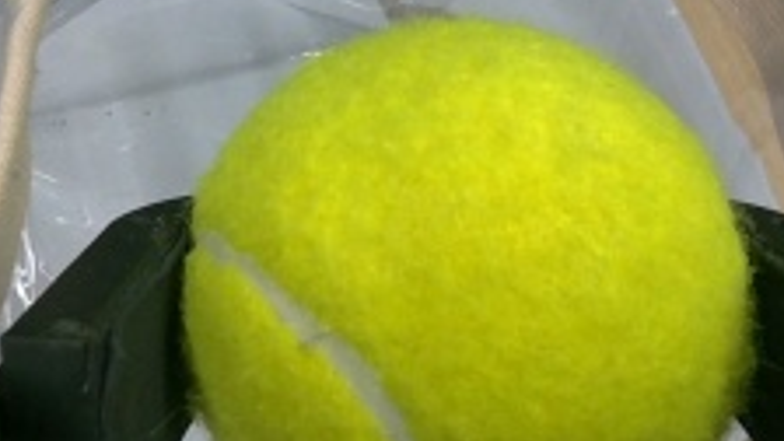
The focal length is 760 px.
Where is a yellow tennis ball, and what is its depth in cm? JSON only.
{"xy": [467, 299], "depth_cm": 6.9}
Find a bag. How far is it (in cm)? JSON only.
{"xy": [71, 117], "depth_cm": 31.6}
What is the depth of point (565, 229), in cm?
7.1
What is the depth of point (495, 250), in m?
0.070
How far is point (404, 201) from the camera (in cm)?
7.2
